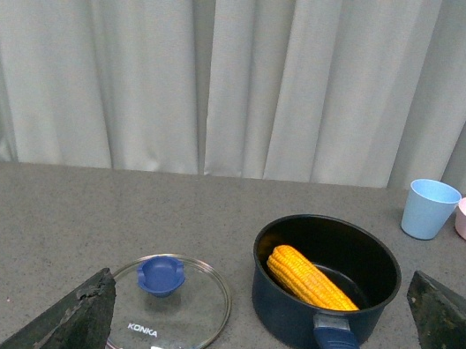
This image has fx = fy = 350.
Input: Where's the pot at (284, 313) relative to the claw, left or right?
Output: right
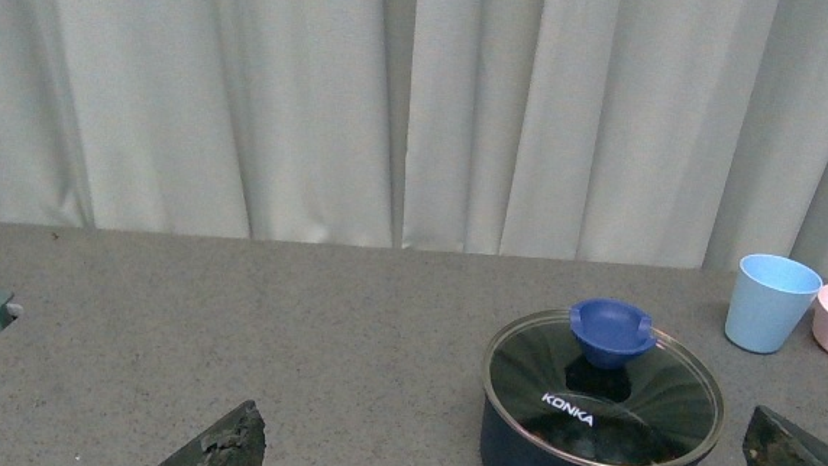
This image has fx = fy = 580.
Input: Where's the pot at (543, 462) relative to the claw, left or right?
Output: right
